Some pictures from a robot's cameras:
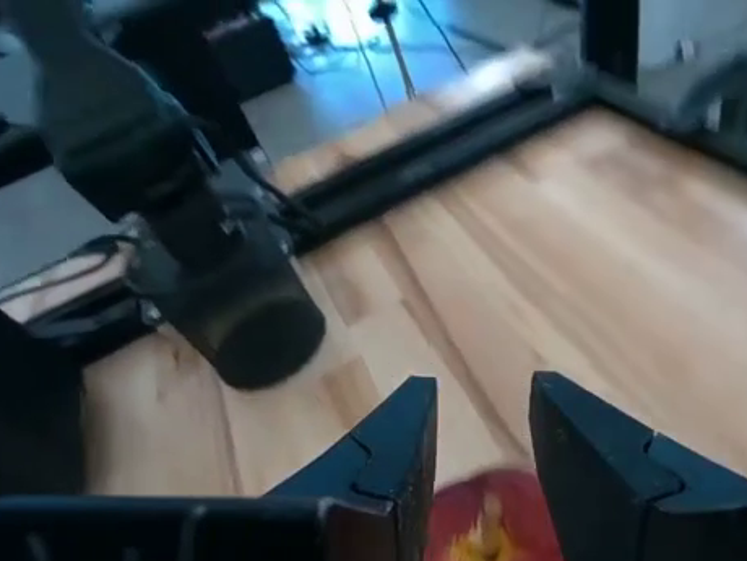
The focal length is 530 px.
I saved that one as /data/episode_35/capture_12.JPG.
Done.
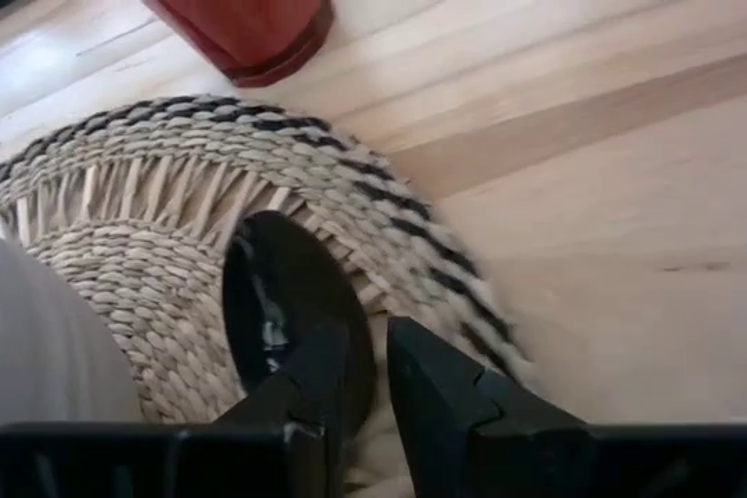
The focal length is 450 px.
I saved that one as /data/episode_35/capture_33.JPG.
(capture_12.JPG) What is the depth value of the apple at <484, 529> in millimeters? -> 171 millimetres
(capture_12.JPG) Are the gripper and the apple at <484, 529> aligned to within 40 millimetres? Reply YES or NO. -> NO
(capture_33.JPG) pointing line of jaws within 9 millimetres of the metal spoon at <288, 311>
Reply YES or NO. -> NO
